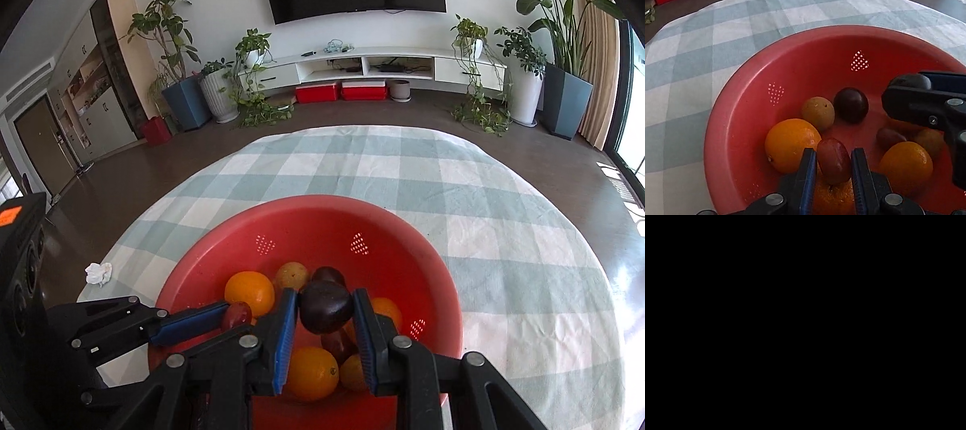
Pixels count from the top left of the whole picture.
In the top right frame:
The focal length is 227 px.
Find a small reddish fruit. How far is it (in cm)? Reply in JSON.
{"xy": [833, 161], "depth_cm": 11.6}
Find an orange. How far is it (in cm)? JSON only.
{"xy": [833, 199], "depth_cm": 12.5}
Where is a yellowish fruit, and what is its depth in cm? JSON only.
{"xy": [818, 113], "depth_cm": 17.7}
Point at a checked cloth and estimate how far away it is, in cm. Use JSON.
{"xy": [668, 68], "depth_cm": 23.6}
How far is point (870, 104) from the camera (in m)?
0.21
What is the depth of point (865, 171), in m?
0.10
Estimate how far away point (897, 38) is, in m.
0.20
